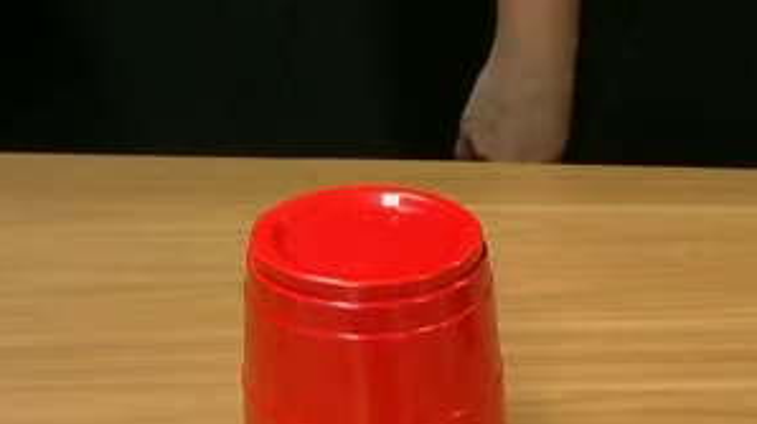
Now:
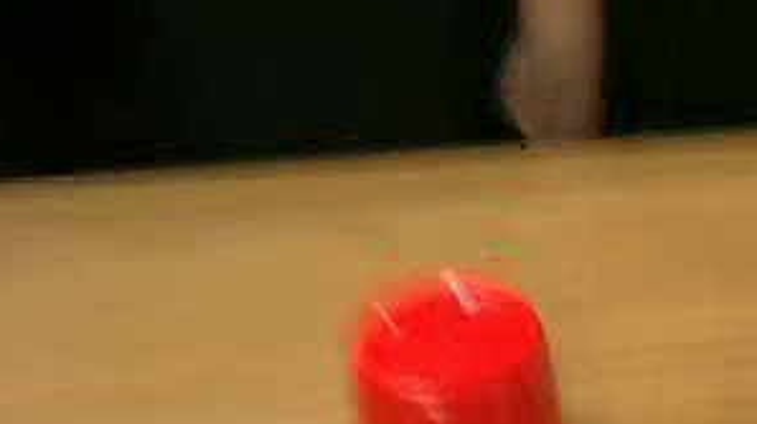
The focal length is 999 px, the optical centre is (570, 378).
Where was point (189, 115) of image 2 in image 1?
[113, 103]
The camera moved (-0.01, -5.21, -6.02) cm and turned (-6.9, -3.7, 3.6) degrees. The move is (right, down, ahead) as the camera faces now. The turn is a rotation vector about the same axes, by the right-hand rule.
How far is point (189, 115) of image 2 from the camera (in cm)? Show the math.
In image 1: (113, 103)
Lens distortion: small
Corrected for the turn = (113, 103) rotated by (6.9, 3.7, -3.6) degrees = (153, 7)
Shift in y = 7 - 115 = -108 px
Pixels from centre = 7 - 378 = -371 px
Depth = (focal length × move down - pixels from centre × move ahead) / shift = (999 × (-5.21) - (-371) × (-6.02)) / (-108) = (-5204.79 - 2233.42) / (-108) = -7438.21 / (-108) = 68.9 cm
